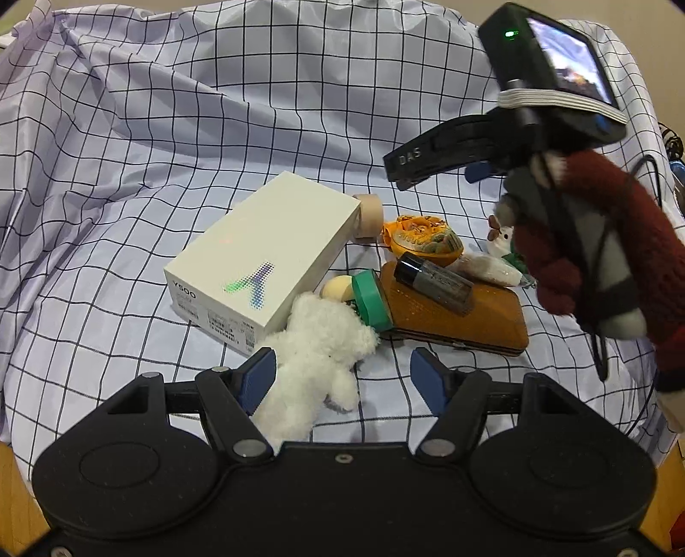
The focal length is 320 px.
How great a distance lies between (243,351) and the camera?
235 mm

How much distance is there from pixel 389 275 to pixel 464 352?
10.0 cm

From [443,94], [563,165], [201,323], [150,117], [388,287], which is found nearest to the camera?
[563,165]

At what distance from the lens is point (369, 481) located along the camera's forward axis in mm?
52

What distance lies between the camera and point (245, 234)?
0.828 feet

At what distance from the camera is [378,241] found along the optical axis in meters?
0.362

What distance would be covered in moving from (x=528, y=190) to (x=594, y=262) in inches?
1.93

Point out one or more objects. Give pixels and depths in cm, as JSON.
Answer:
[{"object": "dark vial", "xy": [435, 283], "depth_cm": 26.5}, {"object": "brown wallet", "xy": [454, 315], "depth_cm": 27.2}, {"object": "checked cloth", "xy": [171, 129], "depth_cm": 34.5}, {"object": "white plush bear", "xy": [319, 356], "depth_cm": 20.7}, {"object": "orange cloth pouch", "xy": [422, 240], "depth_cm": 30.5}, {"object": "white box", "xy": [266, 266], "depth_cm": 23.4}]

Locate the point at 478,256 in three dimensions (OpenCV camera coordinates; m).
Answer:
(0.136, -0.025, 0.308)

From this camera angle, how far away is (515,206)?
5.95 inches

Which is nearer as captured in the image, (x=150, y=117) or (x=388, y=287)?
(x=388, y=287)

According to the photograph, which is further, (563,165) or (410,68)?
(410,68)

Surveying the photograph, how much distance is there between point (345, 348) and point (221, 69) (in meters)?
0.366

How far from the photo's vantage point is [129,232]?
0.290 m

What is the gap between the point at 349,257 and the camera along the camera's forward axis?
338 mm

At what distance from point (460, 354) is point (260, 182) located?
320 millimetres

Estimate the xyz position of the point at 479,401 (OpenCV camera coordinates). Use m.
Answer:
(0.037, 0.033, 0.078)

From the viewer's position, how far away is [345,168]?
1.426 feet
